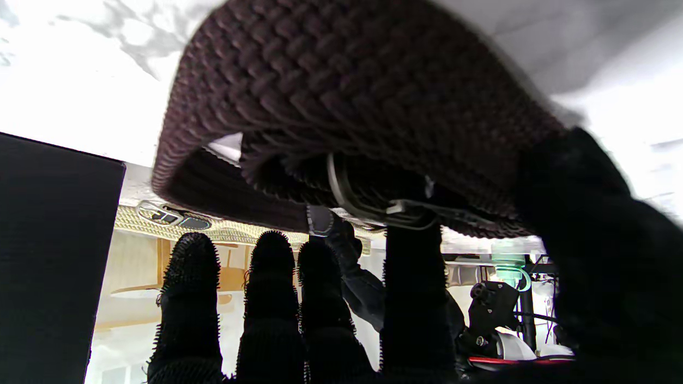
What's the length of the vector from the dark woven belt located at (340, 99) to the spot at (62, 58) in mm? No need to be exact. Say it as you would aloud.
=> eighty-nine millimetres
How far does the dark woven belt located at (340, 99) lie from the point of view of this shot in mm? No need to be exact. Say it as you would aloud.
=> fifty-eight millimetres
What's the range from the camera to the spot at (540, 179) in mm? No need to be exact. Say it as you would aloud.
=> sixty-four millimetres
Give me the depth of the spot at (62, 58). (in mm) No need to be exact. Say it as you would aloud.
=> eighty-four millimetres
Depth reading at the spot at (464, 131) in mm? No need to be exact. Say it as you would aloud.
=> sixty-three millimetres
